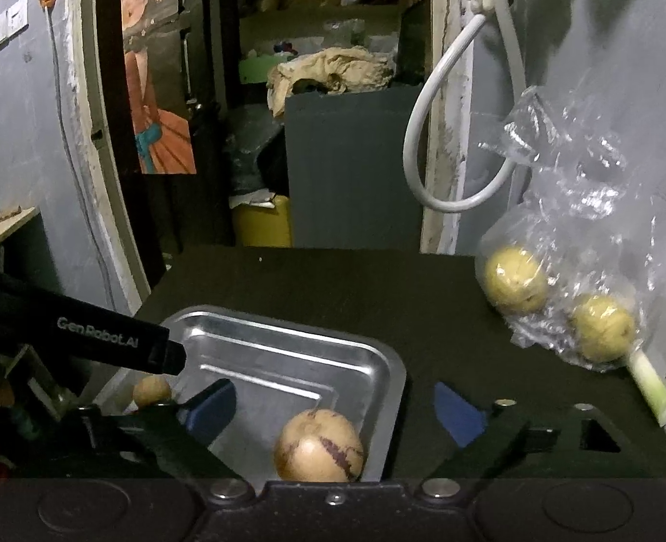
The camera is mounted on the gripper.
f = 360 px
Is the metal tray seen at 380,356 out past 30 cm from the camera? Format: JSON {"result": false}
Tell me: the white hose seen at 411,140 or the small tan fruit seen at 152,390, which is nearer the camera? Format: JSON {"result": "small tan fruit"}
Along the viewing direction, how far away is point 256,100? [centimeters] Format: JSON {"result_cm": 165.3}
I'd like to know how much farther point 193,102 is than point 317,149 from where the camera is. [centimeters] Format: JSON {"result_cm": 30.2}
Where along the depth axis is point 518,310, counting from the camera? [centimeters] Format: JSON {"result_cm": 27.7}
